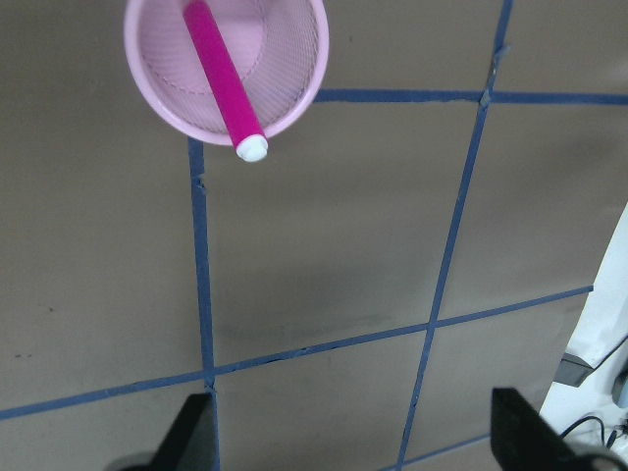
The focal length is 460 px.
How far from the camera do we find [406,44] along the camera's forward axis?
33.6 cm

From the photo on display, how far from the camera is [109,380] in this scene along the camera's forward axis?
0.38 metres

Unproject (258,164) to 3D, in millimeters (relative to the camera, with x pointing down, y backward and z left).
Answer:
(-53, -338, 43)

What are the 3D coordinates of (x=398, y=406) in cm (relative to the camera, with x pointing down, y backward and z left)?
(20.4, -54.5, -9.9)

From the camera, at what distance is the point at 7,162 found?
0.912ft

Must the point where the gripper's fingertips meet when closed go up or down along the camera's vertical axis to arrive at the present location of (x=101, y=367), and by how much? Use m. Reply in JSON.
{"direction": "down", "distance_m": 0.049}

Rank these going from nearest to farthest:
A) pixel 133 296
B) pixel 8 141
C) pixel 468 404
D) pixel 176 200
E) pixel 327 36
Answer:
pixel 327 36, pixel 8 141, pixel 176 200, pixel 133 296, pixel 468 404

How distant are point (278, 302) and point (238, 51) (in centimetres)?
21.1

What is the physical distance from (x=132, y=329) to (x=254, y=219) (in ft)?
0.43

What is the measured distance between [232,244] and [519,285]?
1.117 ft

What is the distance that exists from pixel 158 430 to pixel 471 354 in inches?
14.10

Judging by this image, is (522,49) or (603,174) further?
(603,174)

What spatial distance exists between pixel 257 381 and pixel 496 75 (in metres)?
0.35

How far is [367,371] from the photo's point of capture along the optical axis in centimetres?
49.3

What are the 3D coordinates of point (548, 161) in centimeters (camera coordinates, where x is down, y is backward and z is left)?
(-7.2, -44.4, -22.6)

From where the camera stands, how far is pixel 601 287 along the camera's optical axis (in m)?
0.72

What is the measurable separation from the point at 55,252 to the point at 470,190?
34.6cm

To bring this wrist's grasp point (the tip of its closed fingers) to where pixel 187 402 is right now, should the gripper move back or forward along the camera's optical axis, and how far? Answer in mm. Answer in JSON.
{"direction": "back", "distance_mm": 22}

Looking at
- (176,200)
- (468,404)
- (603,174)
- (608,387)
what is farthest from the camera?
(608,387)

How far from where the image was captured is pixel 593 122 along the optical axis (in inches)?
17.38

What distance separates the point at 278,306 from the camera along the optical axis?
40.7 cm

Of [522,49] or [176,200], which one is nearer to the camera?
[176,200]

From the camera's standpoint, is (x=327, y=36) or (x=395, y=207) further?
(x=395, y=207)

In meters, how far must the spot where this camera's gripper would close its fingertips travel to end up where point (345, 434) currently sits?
0.41

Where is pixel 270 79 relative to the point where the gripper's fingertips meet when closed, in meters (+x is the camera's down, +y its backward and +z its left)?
(-0.147, -0.103, 0.038)

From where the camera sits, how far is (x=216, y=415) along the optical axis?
44.1cm

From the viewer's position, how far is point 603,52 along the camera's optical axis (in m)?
0.41
